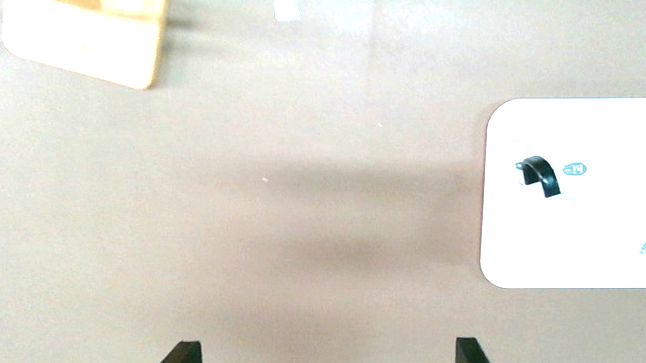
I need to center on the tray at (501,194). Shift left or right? Right.
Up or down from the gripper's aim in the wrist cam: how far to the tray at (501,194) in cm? Up by 2.5cm.
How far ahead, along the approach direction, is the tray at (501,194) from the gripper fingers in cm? Around 32.5cm.
